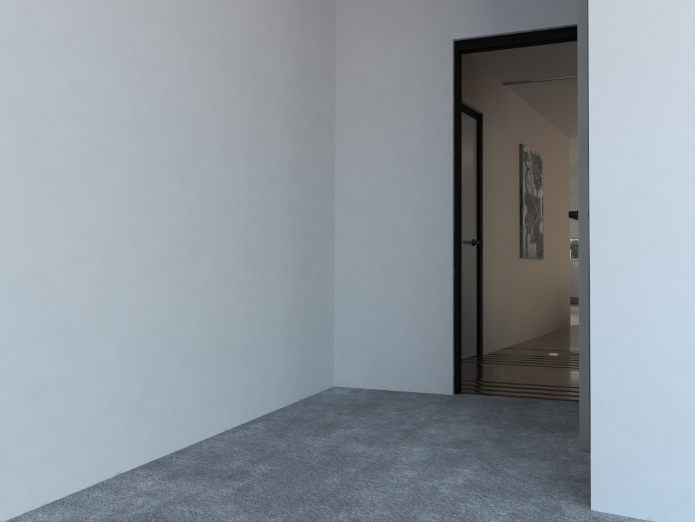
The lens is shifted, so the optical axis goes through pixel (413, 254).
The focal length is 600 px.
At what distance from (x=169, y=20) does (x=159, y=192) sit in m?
0.69

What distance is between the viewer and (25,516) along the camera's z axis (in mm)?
1748

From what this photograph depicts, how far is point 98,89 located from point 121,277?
0.65m

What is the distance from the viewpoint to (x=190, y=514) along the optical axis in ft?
5.81

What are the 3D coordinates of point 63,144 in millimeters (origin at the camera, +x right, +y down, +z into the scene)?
(-1117, -353, 1907)

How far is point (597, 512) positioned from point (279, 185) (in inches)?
85.2

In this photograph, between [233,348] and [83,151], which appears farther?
[233,348]

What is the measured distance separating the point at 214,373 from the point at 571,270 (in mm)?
11503

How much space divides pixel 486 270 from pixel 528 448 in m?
2.88

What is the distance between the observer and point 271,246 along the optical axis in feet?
10.0

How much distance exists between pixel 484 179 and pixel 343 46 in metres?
1.92

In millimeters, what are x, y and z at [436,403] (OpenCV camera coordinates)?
(124, 809, 3262)

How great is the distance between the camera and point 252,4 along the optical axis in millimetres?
2909

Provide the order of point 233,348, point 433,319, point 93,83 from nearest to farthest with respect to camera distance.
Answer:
point 93,83 < point 233,348 < point 433,319

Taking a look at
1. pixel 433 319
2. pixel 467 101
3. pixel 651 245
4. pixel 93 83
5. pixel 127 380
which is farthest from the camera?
pixel 467 101

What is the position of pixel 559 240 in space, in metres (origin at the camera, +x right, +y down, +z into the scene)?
(1.84, -0.19, 7.49)

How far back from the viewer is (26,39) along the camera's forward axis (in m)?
1.79

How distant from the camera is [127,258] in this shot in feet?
7.07

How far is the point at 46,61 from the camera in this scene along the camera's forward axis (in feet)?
6.08

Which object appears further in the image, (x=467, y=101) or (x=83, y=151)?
(x=467, y=101)

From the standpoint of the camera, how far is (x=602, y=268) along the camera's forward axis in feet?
5.95

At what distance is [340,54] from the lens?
149 inches

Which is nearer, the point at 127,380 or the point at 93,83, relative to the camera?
the point at 93,83
